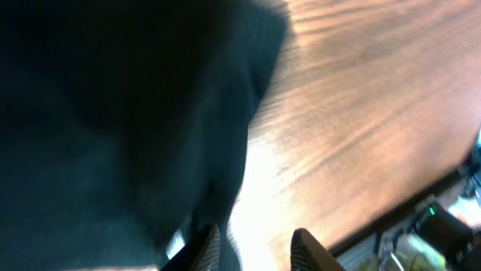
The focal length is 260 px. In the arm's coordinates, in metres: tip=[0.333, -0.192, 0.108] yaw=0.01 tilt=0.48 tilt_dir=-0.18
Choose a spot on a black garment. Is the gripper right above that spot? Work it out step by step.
Black garment: pixel (136, 76)
Going straight down, the gripper lands at: (181, 116)
Gap right in the picture ≈ -0.023 m
Gap up in the picture ≈ 0.031 m
Picture right, in the arm's axes = (cos(yaw), sin(yaw)) = (cos(0.01), sin(0.01)) = (1.000, 0.010)
Picture up, in the arm's axes = (-sin(yaw), cos(yaw)) = (-0.010, 1.000)
Move = gap right × picture right + gap up × picture up = -0.023 × (1.000, 0.010) + 0.031 × (-0.010, 1.000) = (-0.023, 0.031) m
New position = tip + move = (0.333, -0.192) + (-0.023, 0.031) = (0.310, -0.161) m
Distance to move = √((-0.023)² + 0.031²) = 0.039 m
Lined up (within 0.02 m)? 0.039 ≥ 0.02, so no
